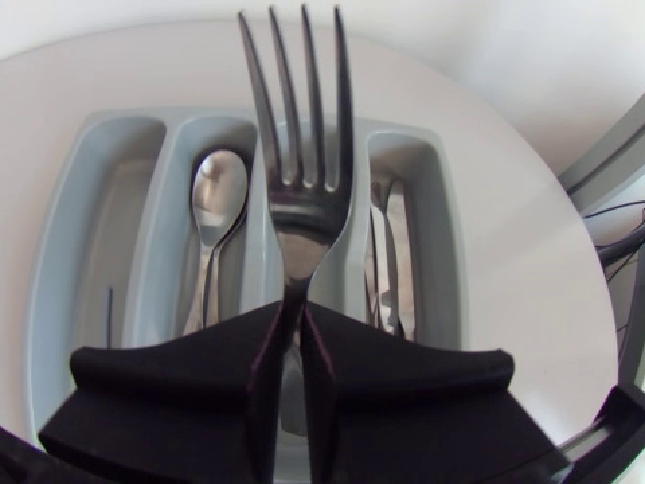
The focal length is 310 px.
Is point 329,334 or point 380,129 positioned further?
point 380,129

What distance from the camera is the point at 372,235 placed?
0.24m

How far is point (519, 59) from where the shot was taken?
364 mm

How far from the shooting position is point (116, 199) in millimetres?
213

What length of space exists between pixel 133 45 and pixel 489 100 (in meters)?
0.59

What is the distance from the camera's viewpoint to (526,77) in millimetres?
392

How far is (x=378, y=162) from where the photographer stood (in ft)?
0.77

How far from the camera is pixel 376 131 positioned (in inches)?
8.10

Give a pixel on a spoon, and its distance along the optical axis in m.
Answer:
[217,182], 0.208 m

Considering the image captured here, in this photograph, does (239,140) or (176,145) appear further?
(239,140)

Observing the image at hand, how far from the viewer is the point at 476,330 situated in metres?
0.23

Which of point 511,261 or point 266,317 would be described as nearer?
point 266,317

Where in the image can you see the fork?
[298,176]

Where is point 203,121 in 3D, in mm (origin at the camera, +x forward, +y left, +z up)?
(189, 82, 83)

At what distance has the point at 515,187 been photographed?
0.966ft

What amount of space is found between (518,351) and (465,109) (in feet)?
0.93

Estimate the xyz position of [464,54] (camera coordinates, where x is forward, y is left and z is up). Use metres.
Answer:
(0.382, -0.234, 0.292)

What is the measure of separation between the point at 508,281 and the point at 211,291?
0.26 meters

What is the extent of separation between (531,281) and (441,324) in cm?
15.0

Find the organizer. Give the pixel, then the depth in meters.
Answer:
(82, 270), 0.183 meters
